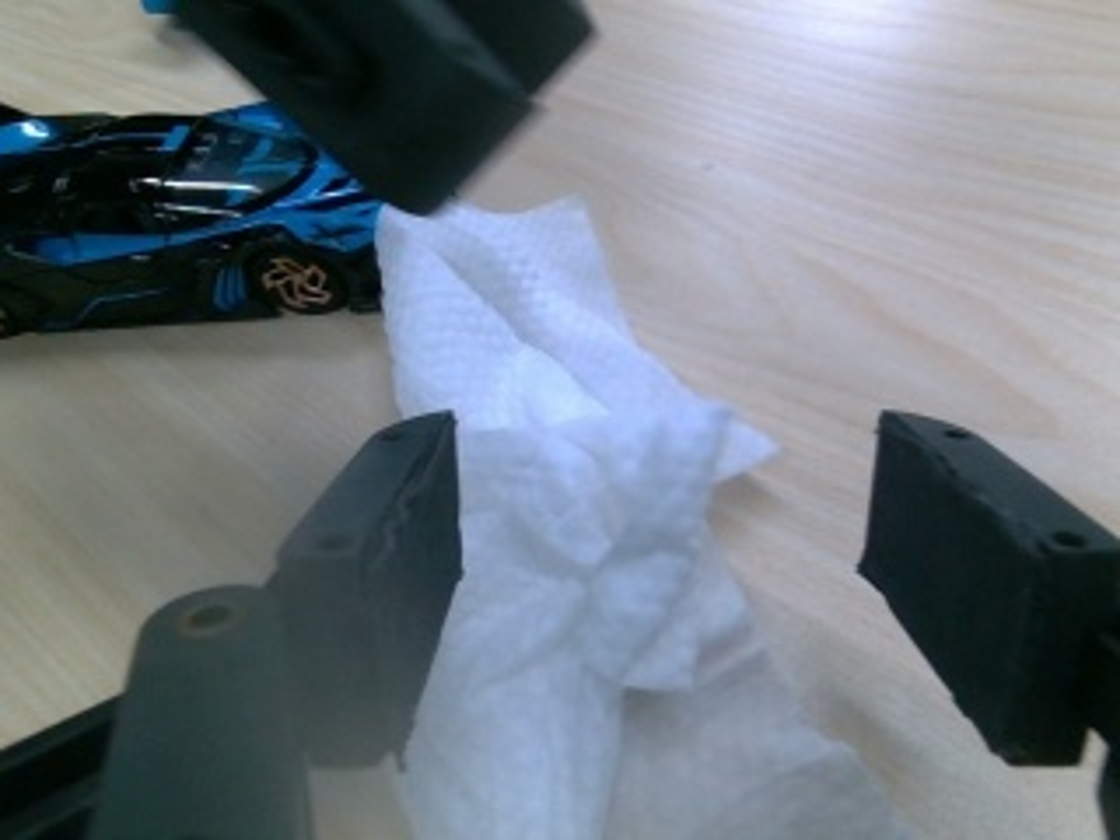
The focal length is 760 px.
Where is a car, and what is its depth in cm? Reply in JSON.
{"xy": [99, 218], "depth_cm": 18.5}
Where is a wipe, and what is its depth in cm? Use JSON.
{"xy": [610, 722], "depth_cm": 11.9}
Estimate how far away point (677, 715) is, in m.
0.123
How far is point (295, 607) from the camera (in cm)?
6.1
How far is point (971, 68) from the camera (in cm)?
22.5
